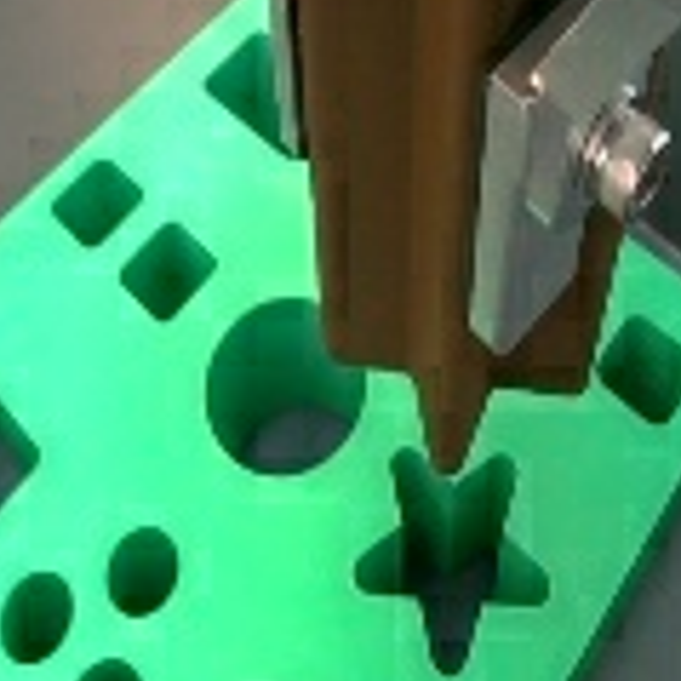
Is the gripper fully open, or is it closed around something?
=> Closed around a brown object
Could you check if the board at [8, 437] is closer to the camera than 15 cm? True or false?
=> false
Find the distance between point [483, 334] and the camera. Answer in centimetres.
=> 14
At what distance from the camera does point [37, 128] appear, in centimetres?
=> 42
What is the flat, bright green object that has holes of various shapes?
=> A shape-sorting board
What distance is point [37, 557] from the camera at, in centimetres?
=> 27
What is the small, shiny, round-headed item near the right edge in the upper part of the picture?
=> A metal screw or bolt
